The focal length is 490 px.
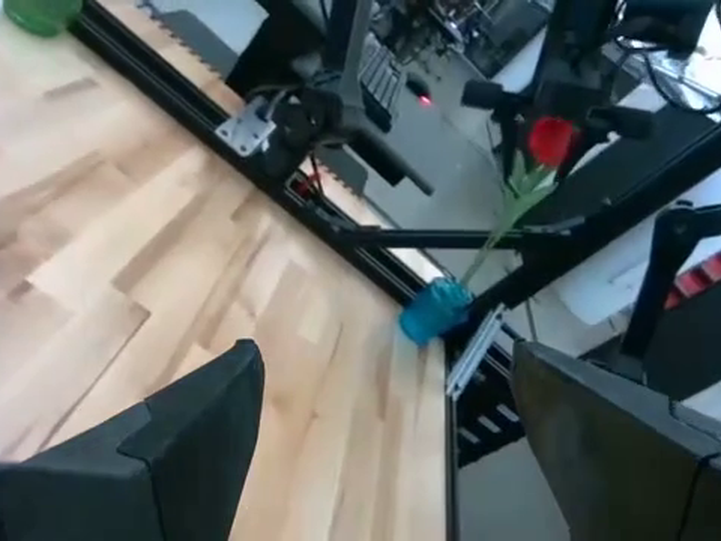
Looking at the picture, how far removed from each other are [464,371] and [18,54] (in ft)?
2.114

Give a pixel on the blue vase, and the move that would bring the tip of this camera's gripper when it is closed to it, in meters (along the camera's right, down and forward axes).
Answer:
[436, 308], offset (0.097, 0.033, 0.565)

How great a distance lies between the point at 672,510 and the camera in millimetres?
62

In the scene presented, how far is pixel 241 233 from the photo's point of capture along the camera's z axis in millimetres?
565

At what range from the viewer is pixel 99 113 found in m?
0.521

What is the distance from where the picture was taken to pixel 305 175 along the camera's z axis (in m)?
0.674

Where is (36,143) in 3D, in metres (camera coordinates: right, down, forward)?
(-0.298, -0.117, 0.436)

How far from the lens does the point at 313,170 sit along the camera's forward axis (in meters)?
0.701

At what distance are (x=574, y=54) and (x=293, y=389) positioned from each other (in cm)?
42.3

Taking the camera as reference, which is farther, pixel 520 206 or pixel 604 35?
pixel 520 206

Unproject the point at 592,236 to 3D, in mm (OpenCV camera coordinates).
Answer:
(295, -43, 624)

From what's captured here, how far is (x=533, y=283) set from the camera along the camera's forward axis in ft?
2.214

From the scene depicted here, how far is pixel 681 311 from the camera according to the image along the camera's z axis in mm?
2776

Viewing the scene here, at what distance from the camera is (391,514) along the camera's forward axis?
464 mm

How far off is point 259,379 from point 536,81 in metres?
0.481

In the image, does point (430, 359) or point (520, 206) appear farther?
point (430, 359)

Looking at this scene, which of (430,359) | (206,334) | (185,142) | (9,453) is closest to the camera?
(9,453)

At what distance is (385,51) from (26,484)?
4.531 feet
